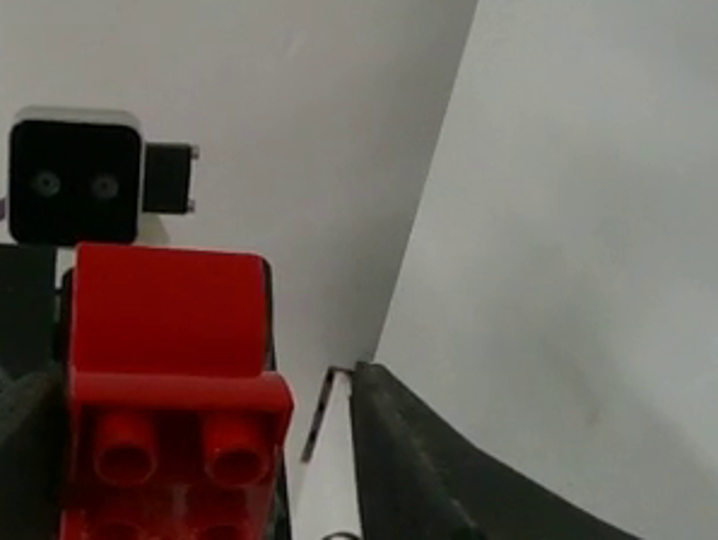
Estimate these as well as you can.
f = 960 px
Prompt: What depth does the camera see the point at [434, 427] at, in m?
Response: 0.115m.

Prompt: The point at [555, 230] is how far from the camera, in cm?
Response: 48.1cm.

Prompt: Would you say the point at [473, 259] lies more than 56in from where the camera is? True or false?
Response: False.

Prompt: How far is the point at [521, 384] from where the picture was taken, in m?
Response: 0.486m.

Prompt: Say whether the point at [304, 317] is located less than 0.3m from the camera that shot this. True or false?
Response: False.

